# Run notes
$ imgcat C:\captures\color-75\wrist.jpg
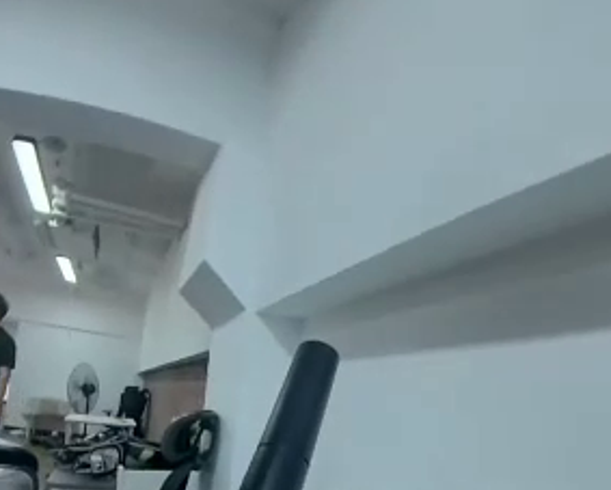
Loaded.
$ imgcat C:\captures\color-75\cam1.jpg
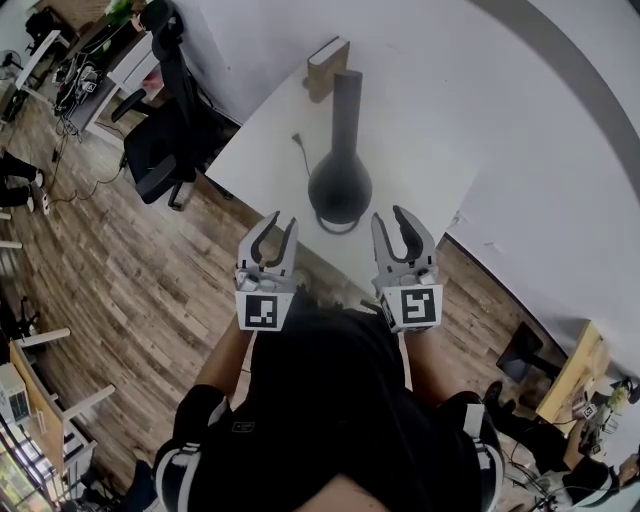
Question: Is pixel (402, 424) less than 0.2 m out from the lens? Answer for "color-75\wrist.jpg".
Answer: Nope

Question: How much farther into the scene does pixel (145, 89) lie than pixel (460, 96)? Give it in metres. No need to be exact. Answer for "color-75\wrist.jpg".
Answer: 0.67 m

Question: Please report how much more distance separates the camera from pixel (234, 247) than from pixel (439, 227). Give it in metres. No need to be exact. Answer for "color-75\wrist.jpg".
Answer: 0.54 m

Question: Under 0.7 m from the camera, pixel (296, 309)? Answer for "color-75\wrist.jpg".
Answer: Nope

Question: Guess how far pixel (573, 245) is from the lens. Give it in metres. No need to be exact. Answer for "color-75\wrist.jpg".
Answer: 0.44 m

